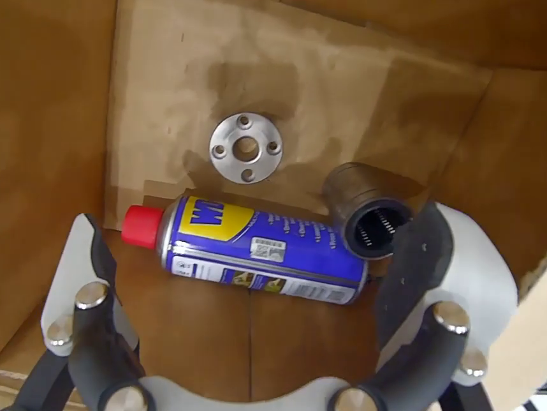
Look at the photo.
Roughly how long would you say the blue spray can at (265, 254) is?
A: 3 cm
B: 6 cm
C: 19 cm
D: 11 cm
-> C: 19 cm
Width across the blue spray can at (265, 254), please.
A: 29 cm
B: 13 cm
C: 6 cm
D: 3 cm
-> C: 6 cm
nearer the camera? the box at (16, 100) or the blue spray can at (265, 254)
A: the box
B: the blue spray can
-> A: the box
what depth is the round metal flange at (241, 149) at
A: 24 cm
B: 38 cm
-> A: 24 cm
